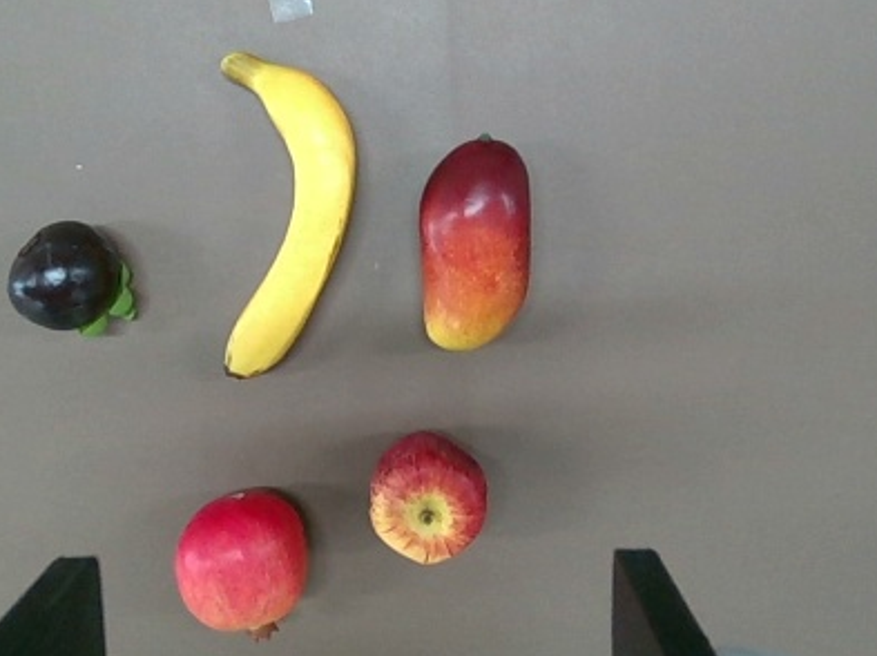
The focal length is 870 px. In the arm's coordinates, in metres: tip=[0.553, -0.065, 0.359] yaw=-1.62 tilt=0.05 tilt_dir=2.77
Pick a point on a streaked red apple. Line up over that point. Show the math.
Streaked red apple: pixel (427, 483)
Where the gripper would land: (410, 269)
Gap right in the image ≈ 0.009 m
Gap up in the image ≈ -0.112 m
Image right, in the arm's axes = (cos(yaw), sin(yaw)) = (cos(-1.62), sin(-1.62)) = (-0.049, -0.999)
Image up, in the arm's axes = (-sin(yaw), cos(yaw)) = (0.999, -0.049)
Move = gap right × image right + gap up × image up = 0.009 × (-0.049, -0.999) + (-0.112) × (0.999, -0.049) = (-0.112, -0.004) m
New position = tip + move = (0.553, -0.065) + (-0.112, -0.004) = (0.441, -0.069) m
Length of the move = √((-0.112)² + (-0.004)²) = 0.112 m
Already lined up (within 0.02 m)? 0.112 ≥ 0.02, so no
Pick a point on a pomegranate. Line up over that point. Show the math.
Pomegranate: pixel (239, 565)
Where the gripper would land: (410, 269)
Gap right in the image ≈ -0.097 m
Gap up in the image ≈ -0.156 m
Image right, in the arm's axes = (cos(yaw), sin(yaw)) = (cos(-1.62), sin(-1.62)) = (-0.049, -0.999)
Image up, in the arm's axes = (-sin(yaw), cos(yaw)) = (0.999, -0.049)
Move = gap right × image right + gap up × image up = -0.097 × (-0.049, -0.999) + (-0.156) × (0.999, -0.049) = (-0.151, 0.105) m
New position = tip + move = (0.553, -0.065) + (-0.151, 0.105) = (0.402, 0.040) m
Length of the move = √((-0.151)² + 0.105²) = 0.184 m
Already lined up (within 0.02 m)? 0.184 ≥ 0.02, so no
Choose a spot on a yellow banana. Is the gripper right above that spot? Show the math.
Yellow banana: pixel (304, 112)
Where the gripper would land: (410, 269)
Gap right in the image ≈ -0.057 m
Gap up in the image ≈ 0.094 m
Image right, in the arm's axes = (cos(yaw), sin(yaw)) = (cos(-1.62), sin(-1.62)) = (-0.049, -0.999)
Image up, in the arm's axes = (-sin(yaw), cos(yaw)) = (0.999, -0.049)
Move = gap right × image right + gap up × image up = -0.057 × (-0.049, -0.999) + 0.094 × (0.999, -0.049) = (0.097, 0.052) m
New position = tip + move = (0.553, -0.065) + (0.097, 0.052) = (0.650, -0.013) m
Length of the move = √(0.097² + 0.052²) = 0.110 m
Lined up (within 0.02 m)? 0.110 ≥ 0.02, so no
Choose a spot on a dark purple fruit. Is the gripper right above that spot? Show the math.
Dark purple fruit: pixel (65, 275)
Where the gripper would land: (410, 269)
Gap right in the image ≈ -0.190 m
Gap up in the image ≈ 0.008 m
Image right, in the arm's axes = (cos(yaw), sin(yaw)) = (cos(-1.62), sin(-1.62)) = (-0.049, -0.999)
Image up, in the arm's axes = (-sin(yaw), cos(yaw)) = (0.999, -0.049)
Move = gap right × image right + gap up × image up = -0.190 × (-0.049, -0.999) + 0.008 × (0.999, -0.049) = (0.017, 0.189) m
New position = tip + move = (0.553, -0.065) + (0.017, 0.189) = (0.570, 0.124) m
Length of the move = √(0.017² + 0.189²) = 0.190 m
Lined up (within 0.02 m)? 0.190 ≥ 0.02, so no
